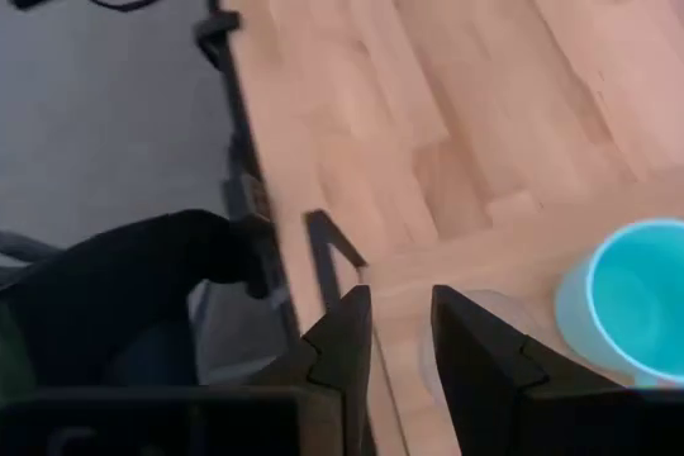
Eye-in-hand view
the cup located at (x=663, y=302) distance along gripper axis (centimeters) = 15
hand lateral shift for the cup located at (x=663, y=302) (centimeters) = 19 right
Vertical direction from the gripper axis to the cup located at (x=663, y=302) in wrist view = down
